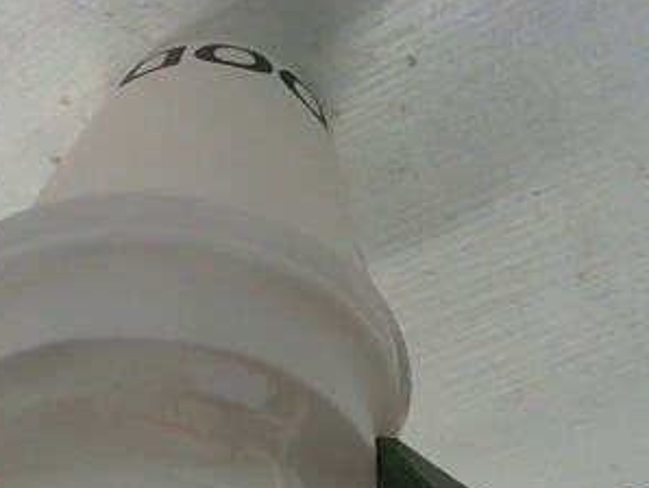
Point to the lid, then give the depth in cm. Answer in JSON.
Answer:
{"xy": [160, 410], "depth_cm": 12.3}

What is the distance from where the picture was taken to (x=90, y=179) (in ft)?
0.494

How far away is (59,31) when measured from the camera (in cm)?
23.2

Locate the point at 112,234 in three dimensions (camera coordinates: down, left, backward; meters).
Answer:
(-0.001, 0.030, -0.120)

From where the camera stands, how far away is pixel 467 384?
304 mm

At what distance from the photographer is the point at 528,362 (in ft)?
0.981

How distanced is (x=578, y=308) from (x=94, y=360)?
0.669 ft

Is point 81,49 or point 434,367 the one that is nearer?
point 81,49

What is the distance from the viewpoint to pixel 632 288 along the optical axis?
0.929ft

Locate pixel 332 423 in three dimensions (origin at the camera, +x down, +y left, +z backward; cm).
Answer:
(2.7, -0.1, -12.8)

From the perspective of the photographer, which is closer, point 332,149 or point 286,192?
point 286,192

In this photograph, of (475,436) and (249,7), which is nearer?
(249,7)

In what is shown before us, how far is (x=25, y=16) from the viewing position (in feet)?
0.753

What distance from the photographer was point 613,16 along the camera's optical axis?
0.238m

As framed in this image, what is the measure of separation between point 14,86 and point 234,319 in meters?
0.152

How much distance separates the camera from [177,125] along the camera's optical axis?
0.561 ft

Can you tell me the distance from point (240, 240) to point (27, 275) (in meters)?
0.031

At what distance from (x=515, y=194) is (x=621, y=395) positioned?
0.300 ft
